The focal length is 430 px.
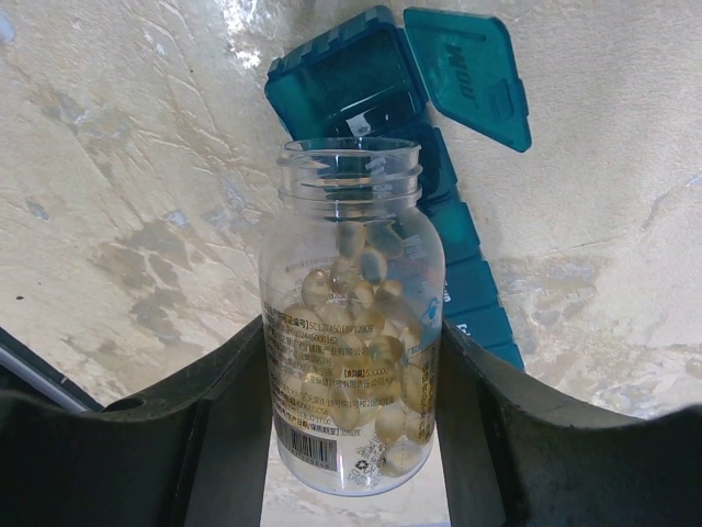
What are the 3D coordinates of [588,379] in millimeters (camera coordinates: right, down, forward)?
(141, 67, 263)

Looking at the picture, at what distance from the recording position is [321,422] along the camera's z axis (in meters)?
0.109

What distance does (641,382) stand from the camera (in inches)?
10.53

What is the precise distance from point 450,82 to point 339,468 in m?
0.100

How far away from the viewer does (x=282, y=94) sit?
0.117 metres

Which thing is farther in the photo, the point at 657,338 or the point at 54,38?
the point at 657,338

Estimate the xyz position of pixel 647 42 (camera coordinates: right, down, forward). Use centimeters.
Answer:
(8.6, -6.8, 12.8)

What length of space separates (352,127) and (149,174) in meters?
0.081

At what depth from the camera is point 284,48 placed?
0.127m

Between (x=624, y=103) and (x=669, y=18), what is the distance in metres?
0.025

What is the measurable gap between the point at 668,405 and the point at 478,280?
0.737 feet

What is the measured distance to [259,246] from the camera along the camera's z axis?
0.599 feet

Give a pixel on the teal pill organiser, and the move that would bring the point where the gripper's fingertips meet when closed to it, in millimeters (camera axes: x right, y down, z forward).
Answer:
(349,80), offset (-1, -69, -33)

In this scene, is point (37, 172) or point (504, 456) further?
point (37, 172)

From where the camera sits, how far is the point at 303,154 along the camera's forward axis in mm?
96

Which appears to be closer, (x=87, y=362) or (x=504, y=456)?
(x=504, y=456)

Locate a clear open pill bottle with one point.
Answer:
(351,350)

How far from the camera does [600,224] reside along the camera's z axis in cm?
17.7

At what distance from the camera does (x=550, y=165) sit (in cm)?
15.7
